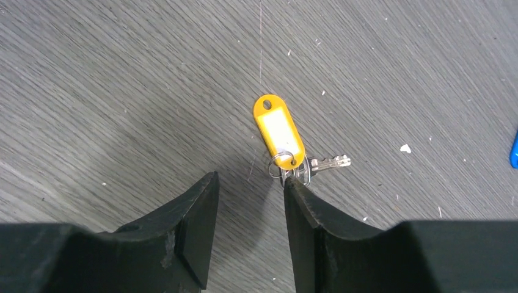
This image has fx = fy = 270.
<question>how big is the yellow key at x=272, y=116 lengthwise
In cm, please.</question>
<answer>about 4.9 cm</answer>
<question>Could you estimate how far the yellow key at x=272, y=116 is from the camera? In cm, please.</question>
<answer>about 16.0 cm</answer>
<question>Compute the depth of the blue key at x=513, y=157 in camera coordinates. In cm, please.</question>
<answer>about 24.4 cm</answer>
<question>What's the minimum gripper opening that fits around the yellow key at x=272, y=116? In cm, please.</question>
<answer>about 2.2 cm</answer>
